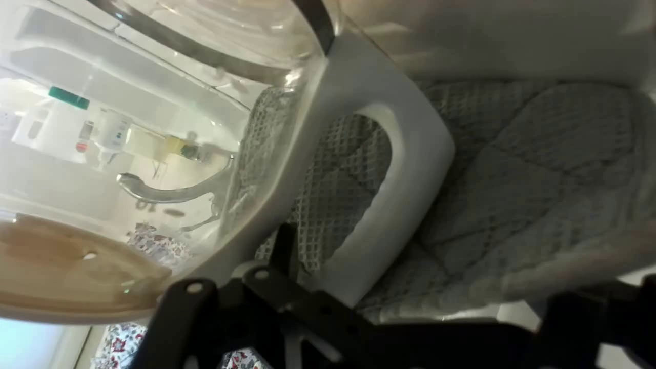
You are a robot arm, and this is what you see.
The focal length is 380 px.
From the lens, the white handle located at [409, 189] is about 153mm away.
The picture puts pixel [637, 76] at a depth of 145mm.
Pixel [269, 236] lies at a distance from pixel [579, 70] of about 143mm.
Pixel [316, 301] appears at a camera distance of 93mm.
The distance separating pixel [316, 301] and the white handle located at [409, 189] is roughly 74mm.
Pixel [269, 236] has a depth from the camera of 151mm.
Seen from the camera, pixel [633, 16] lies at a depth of 121mm.
